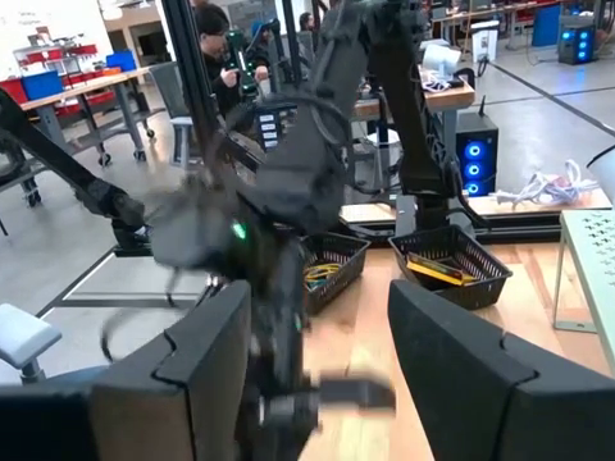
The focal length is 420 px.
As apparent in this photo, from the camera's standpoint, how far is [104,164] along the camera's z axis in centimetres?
455.6

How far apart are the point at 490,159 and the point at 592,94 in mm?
2665

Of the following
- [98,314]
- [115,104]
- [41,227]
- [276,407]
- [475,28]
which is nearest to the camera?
[276,407]

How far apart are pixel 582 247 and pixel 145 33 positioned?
550.7 cm

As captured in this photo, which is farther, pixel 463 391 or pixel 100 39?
pixel 100 39

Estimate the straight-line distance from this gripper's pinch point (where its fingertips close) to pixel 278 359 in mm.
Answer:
187

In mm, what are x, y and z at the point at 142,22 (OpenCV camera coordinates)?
(-1953, -2467, 4807)

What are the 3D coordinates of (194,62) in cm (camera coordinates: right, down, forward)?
(-18.3, -27.1, 65.9)

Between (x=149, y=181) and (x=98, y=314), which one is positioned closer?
(x=98, y=314)

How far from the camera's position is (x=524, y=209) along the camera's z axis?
767 millimetres

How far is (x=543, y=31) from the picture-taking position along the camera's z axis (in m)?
6.012

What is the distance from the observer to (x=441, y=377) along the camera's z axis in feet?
0.264

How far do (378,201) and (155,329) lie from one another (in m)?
1.495

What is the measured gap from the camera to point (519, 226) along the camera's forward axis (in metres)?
0.717

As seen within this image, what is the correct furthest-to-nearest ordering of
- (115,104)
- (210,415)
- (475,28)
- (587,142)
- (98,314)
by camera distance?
(475,28) > (115,104) > (587,142) > (98,314) > (210,415)

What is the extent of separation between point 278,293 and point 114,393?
0.269 meters

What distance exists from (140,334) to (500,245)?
1750mm

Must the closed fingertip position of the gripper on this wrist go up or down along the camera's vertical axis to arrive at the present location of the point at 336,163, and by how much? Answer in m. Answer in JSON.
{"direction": "up", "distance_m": 0.076}

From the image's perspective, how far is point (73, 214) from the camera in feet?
12.088

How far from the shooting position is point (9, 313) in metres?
0.845

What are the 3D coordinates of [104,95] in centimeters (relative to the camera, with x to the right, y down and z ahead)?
(-240.6, -160.1, 478.9)

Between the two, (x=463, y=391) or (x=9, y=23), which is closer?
(x=463, y=391)

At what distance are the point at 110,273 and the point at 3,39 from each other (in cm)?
306.4

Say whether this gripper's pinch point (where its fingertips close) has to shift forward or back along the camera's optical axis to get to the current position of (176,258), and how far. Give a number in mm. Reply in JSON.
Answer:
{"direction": "forward", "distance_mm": 149}

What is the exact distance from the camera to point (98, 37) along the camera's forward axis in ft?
14.795

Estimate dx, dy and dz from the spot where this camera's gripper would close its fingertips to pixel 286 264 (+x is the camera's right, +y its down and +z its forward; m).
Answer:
(-0.021, 0.008, 0.210)

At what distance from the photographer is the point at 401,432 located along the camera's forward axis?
41.7cm
